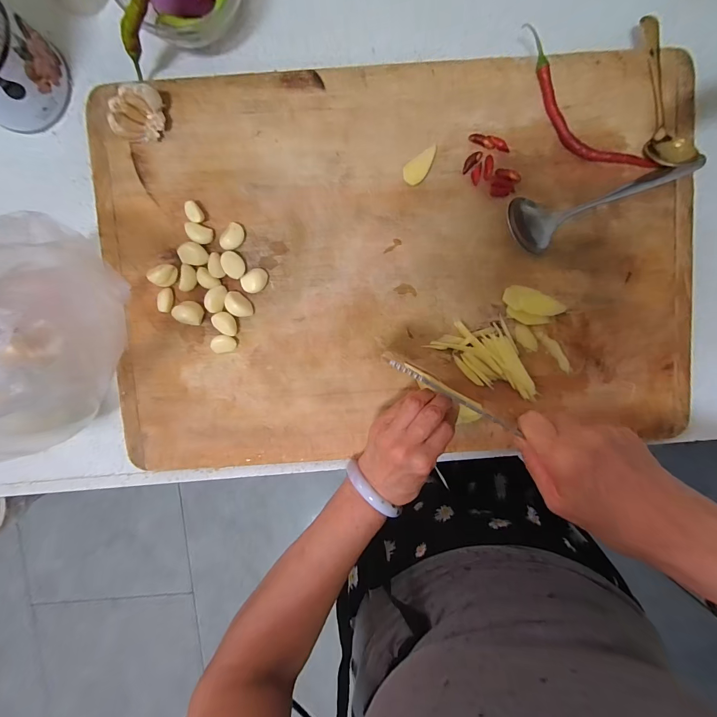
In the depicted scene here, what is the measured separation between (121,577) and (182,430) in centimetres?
129.0

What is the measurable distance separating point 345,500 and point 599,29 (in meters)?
0.562

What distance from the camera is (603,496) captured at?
0.715ft

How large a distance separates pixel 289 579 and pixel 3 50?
0.532 meters

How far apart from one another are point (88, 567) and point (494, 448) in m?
1.520

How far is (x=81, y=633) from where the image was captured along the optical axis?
4.056 feet

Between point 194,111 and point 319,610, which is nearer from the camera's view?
point 319,610

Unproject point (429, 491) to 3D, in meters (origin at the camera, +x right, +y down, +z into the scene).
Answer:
(0.103, 0.194, 0.505)

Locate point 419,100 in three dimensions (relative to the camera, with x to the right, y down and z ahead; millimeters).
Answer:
(61, -256, 343)

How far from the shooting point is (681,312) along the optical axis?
356 millimetres

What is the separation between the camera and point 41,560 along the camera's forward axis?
47.07 inches

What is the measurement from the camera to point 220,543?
123.5cm

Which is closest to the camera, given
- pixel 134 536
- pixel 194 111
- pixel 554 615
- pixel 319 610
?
pixel 554 615

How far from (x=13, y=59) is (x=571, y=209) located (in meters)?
0.544

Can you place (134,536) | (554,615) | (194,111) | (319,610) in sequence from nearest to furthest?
(554,615)
(319,610)
(194,111)
(134,536)

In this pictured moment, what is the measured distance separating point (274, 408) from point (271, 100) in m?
0.312

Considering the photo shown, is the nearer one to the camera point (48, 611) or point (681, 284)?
point (681, 284)

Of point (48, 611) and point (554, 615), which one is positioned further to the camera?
point (48, 611)

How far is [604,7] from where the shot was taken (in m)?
0.368

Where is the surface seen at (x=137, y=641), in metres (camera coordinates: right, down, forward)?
(-0.808, 1.033, 1.264)

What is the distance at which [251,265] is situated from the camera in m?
0.359

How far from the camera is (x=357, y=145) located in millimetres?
353

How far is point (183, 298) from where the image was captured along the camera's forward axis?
36.3 centimetres
